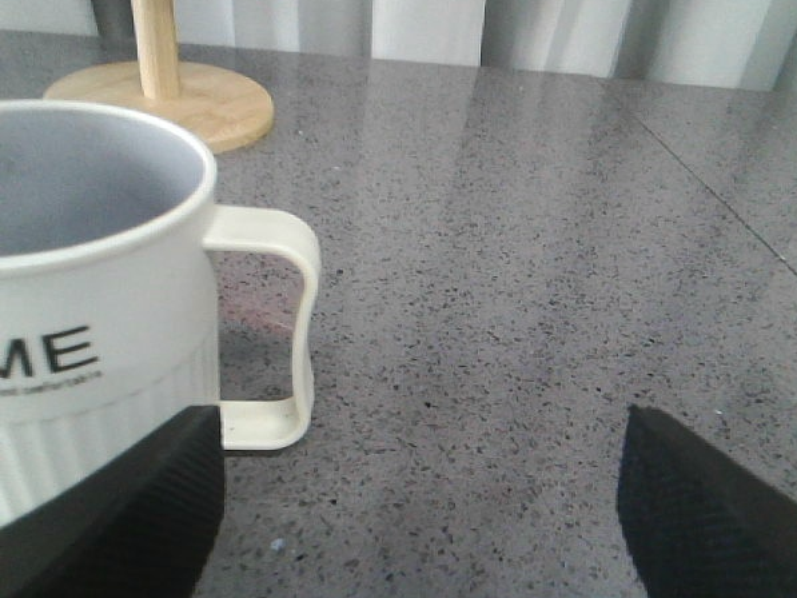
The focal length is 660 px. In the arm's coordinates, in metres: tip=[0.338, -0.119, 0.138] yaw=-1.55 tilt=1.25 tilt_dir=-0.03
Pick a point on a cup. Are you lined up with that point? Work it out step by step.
Cup: at (72, 154)
Spot straight below the gripper: below the picture
Offset right in the picture ≈ -0.101 m
Offset up in the picture ≈ 0.098 m
Picture right, in the arm's axes = (cos(yaw), sin(yaw)) = (cos(-1.55), sin(-1.55)) = (0.021, -1.000)
Picture up, in the arm's axes = (-sin(yaw), cos(yaw)) = (1.000, 0.021)
Move = offset right * picture right + offset up * picture up = -0.101 * (0.021, -1.000) + 0.098 * (1.000, 0.021) = (0.096, 0.103) m
New position = tip + move = (0.338, -0.119) + (0.096, 0.103) = (0.434, -0.016) m
Distance to move = sqrt(0.096^2 + 0.103^2) = 0.141 m
Lined up (within 0.02 m)? 0.141 >= 0.02, so no
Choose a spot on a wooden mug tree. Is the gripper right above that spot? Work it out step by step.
Wooden mug tree: at (211, 100)
Spot straight below the gripper: below the picture
Offset right in the picture ≈ -0.123 m
Offset up in the picture ≈ 0.322 m
Picture right, in the arm's axes = (cos(yaw), sin(yaw)) = (cos(-1.55), sin(-1.55)) = (0.021, -1.000)
Picture up, in the arm's axes = (-sin(yaw), cos(yaw)) = (1.000, 0.021)
Move = offset right * picture right + offset up * picture up = -0.123 * (0.021, -1.000) + 0.322 * (1.000, 0.021) = (0.319, 0.130) m
New position = tip + move = (0.338, -0.119) + (0.319, 0.130) = (0.657, 0.011) m
Distance to move = sqrt(0.319^2 + 0.130^2) = 0.344 m
Lined up (within 0.02 m)? 0.344 >= 0.02, so no
